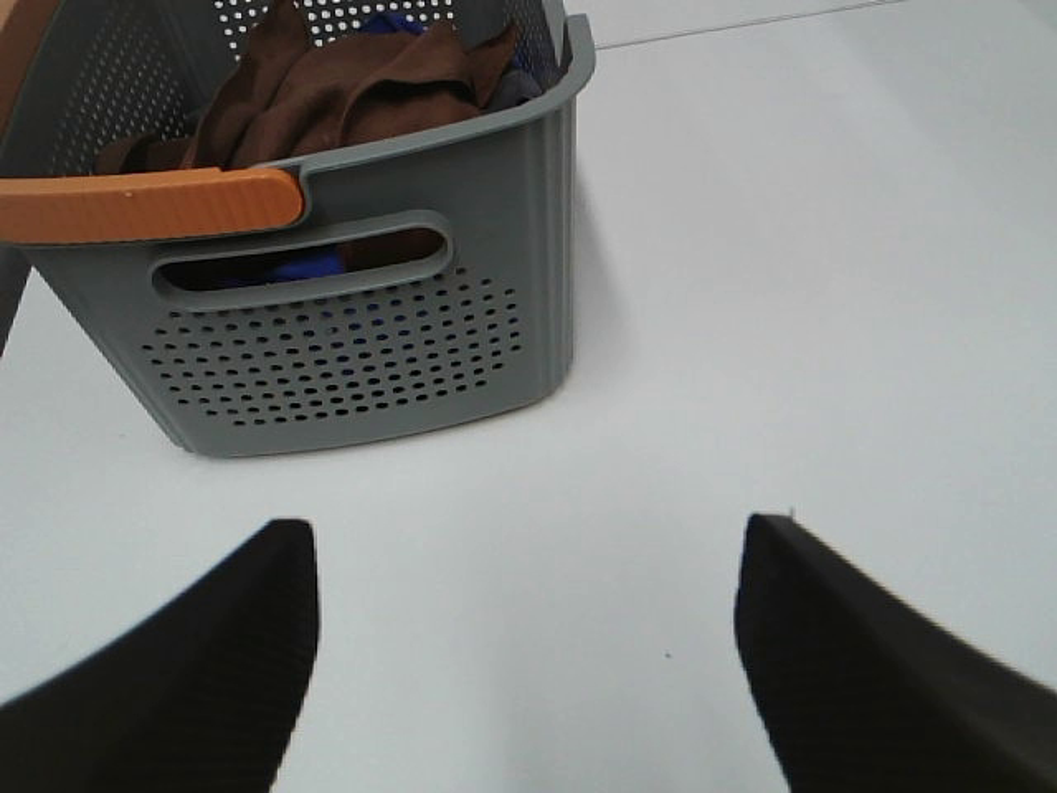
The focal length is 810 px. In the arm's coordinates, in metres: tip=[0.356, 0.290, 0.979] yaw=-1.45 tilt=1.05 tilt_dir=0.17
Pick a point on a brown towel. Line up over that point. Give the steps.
Brown towel: pixel (382, 85)
Spot straight below the gripper: below the image
Error right in the image ≈ -0.079 m
Error up in the image ≈ 0.319 m
Image right, in the arm's axes = (cos(yaw), sin(yaw)) = (cos(-1.45), sin(-1.45)) = (0.121, -0.993)
Image up, in the arm's axes = (-sin(yaw), cos(yaw)) = (0.993, 0.121)
Move = error right × image right + error up × image up = -0.079 × (0.121, -0.993) + 0.319 × (0.993, 0.121) = (0.307, 0.117) m
Goal = tip + move = (0.356, 0.290) + (0.307, 0.117) = (0.663, 0.407) m
Length of the move = √(0.307² + 0.117²) = 0.329 m
Lined up to begin with (within 0.02 m)? 0.329 ≥ 0.02, so no
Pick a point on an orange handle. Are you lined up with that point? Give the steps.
Orange handle: pixel (151, 202)
Spot straight below the gripper: below the image
Error right in the image ≈ -0.136 m
Error up in the image ≈ 0.175 m
Image right, in the arm's axes = (cos(yaw), sin(yaw)) = (cos(-1.45), sin(-1.45)) = (0.121, -0.993)
Image up, in the arm's axes = (-sin(yaw), cos(yaw)) = (0.993, 0.121)
Move = error right × image right + error up × image up = -0.136 × (0.121, -0.993) + 0.175 × (0.993, 0.121) = (0.157, 0.156) m
Goal = tip + move = (0.356, 0.290) + (0.157, 0.156) = (0.513, 0.446) m
Length of the move = √(0.157² + 0.156²) = 0.221 m
Lined up (within 0.02 m)? 0.221 ≥ 0.02, so no
